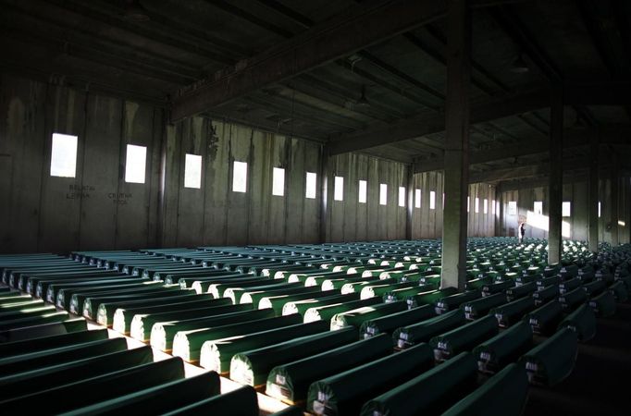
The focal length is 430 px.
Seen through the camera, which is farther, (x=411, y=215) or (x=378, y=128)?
(x=411, y=215)

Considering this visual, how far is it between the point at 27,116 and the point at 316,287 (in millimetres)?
10567

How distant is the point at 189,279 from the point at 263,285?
4.15 ft

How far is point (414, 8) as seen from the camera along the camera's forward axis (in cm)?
799

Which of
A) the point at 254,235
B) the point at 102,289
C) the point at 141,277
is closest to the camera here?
the point at 102,289

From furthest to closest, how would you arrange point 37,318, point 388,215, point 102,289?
point 388,215 > point 102,289 > point 37,318

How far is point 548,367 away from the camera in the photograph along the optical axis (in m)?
3.46

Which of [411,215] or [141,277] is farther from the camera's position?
[411,215]

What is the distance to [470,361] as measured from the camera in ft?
10.9

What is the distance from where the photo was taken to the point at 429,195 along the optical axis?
98.8 ft

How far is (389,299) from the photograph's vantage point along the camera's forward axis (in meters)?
6.28

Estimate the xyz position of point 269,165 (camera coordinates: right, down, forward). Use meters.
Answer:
(-2.02, -1.86, 18.91)

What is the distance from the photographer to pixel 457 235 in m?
7.44

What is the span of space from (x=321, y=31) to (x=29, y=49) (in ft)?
25.0

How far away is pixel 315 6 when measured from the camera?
30.1 ft

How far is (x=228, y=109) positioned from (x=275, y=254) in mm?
6425

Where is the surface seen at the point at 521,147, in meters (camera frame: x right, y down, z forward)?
(10.52, -3.10, 21.86)

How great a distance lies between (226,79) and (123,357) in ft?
35.2

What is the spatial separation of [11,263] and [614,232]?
1129 inches

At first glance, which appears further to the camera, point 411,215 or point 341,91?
point 411,215

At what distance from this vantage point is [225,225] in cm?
1703

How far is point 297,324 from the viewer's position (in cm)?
437

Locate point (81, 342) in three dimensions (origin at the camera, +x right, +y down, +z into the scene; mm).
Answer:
(-2013, 1160, 3686)
